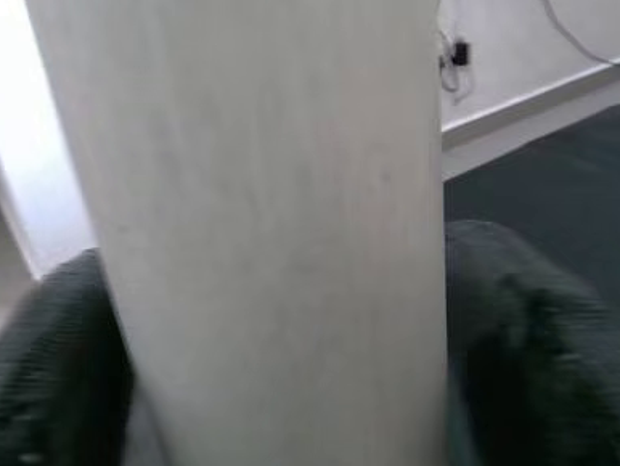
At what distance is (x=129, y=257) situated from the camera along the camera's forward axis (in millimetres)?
62

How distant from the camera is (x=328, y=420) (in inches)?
2.68

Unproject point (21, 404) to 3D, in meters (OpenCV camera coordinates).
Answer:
(-0.027, 0.016, 0.059)

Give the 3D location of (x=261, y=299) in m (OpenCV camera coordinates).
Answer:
(-0.005, 0.006, 0.061)

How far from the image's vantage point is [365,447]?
0.233ft

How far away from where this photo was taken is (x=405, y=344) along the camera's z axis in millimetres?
70

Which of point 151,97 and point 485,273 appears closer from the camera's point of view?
point 151,97

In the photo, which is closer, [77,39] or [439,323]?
[77,39]

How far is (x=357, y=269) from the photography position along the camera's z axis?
2.47 inches

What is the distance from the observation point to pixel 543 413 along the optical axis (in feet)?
0.220

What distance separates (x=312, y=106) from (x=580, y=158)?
1.269 ft

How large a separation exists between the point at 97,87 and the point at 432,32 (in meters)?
0.031

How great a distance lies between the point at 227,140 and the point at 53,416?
3.1cm

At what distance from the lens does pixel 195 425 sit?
0.069 metres

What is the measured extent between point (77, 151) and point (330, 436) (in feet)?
0.127

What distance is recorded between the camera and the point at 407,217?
6.4cm

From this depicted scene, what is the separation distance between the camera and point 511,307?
0.072 meters

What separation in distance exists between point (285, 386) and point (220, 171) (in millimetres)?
23

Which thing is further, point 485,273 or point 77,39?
point 485,273

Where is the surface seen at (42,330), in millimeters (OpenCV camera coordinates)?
(-29, 11, 67)
